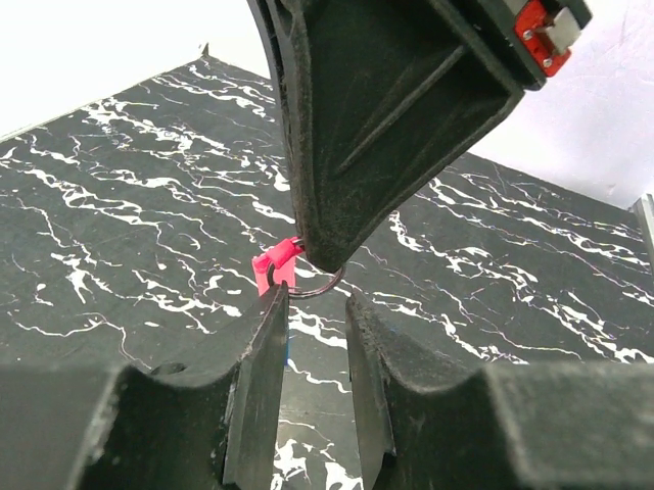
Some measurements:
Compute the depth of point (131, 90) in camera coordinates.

Roughly 55.6cm

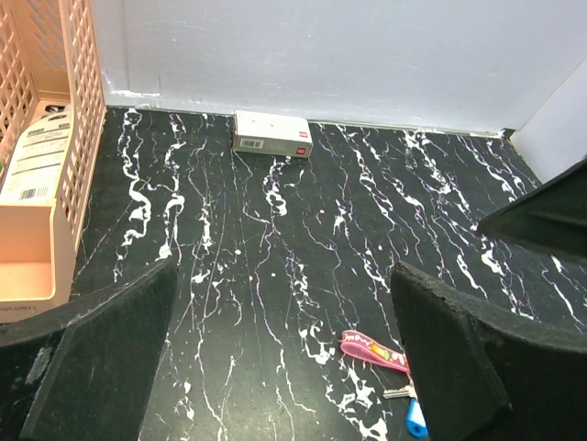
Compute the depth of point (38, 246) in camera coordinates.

Roughly 32.8cm

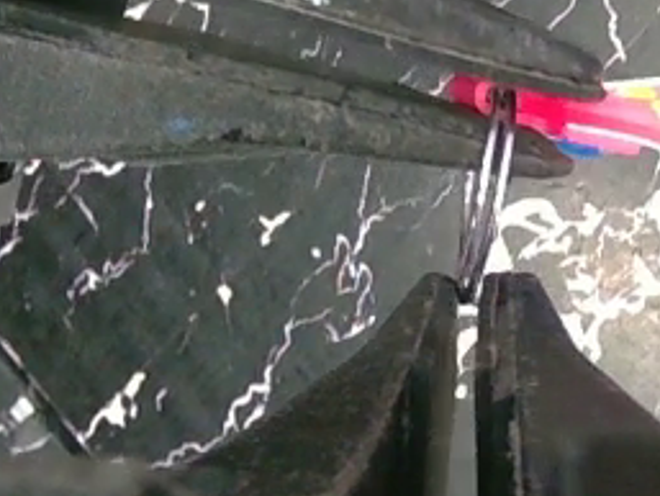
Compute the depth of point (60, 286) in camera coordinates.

Roughly 43.3cm

